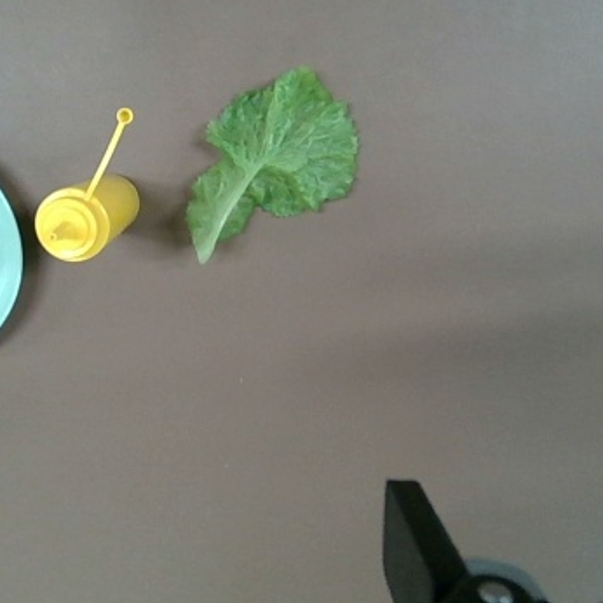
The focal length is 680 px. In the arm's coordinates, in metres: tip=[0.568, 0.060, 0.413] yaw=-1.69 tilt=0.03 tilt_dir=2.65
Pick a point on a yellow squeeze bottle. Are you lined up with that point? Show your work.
Yellow squeeze bottle: at (81, 216)
Spot straight below the gripper: (225, 251)
Offset right in the picture ~ -0.086 m
Offset up in the picture ~ 0.044 m
Picture right, in the arm's axes = (cos(yaw), sin(yaw)) = (cos(-1.69), sin(-1.69)) = (-0.119, -0.993)
Picture up, in the arm's axes = (-sin(yaw), cos(yaw)) = (0.993, -0.119)
Move = offset right * picture right + offset up * picture up = -0.086 * (-0.119, -0.993) + 0.044 * (0.993, -0.119) = (0.054, 0.080) m
Goal = tip + move = (0.568, 0.060) + (0.054, 0.080) = (0.622, 0.140) m
Length of the move = sqrt(0.054**2 + 0.080**2) = 0.097 m
Lined up (within 0.02 m)? 0.097 >= 0.02, so no
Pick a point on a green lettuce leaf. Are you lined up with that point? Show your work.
Green lettuce leaf: at (286, 138)
Spot straight below the gripper: (225, 251)
Offset right in the picture ~ 0.050 m
Offset up in the picture ~ 0.094 m
Picture right, in the arm's axes = (cos(yaw), sin(yaw)) = (cos(-1.69), sin(-1.69)) = (-0.119, -0.993)
Picture up, in the arm's axes = (-sin(yaw), cos(yaw)) = (0.993, -0.119)
Move = offset right * picture right + offset up * picture up = 0.050 * (-0.119, -0.993) + 0.094 * (0.993, -0.119) = (0.087, -0.061) m
Goal = tip + move = (0.568, 0.060) + (0.087, -0.061) = (0.655, -0.001) m
Length of the move = sqrt(0.087**2 + (-0.061)**2) = 0.106 m
Lined up (within 0.02 m)? 0.106 >= 0.02, so no
